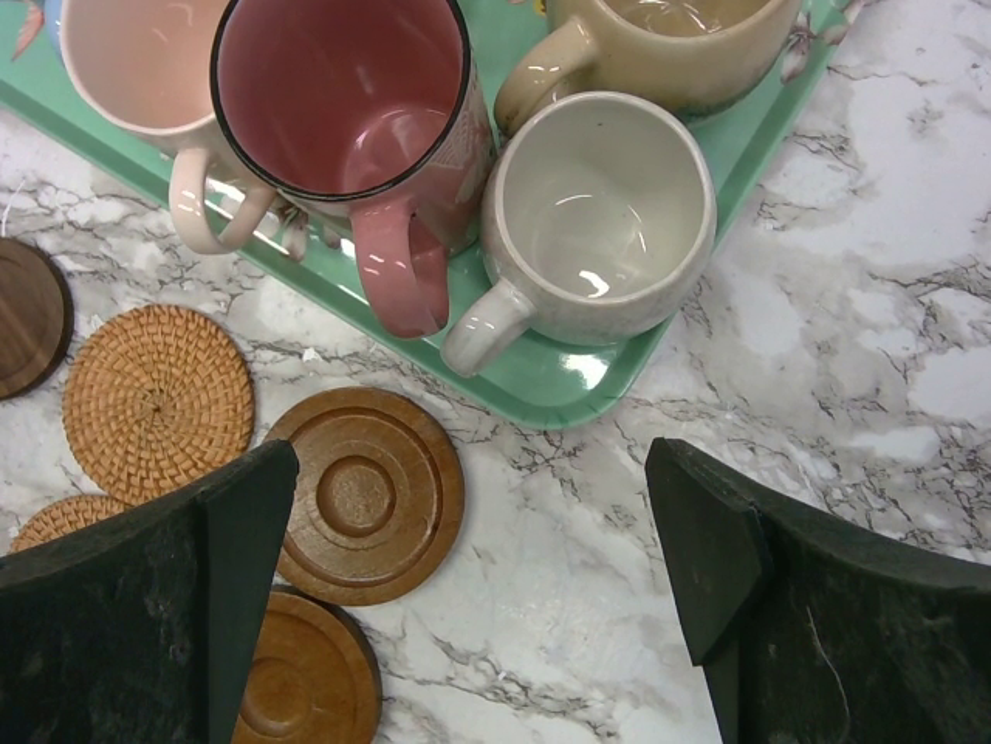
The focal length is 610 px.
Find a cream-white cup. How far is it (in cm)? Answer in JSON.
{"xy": [600, 197], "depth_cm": 29.1}
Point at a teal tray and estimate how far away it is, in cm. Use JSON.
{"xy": [545, 383], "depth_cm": 30.4}
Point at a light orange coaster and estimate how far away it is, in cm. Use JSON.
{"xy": [160, 396], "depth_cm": 32.1}
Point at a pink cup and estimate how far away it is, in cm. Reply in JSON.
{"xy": [349, 101], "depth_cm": 27.0}
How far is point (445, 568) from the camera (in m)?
0.31
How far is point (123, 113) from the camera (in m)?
0.24
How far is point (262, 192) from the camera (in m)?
0.29
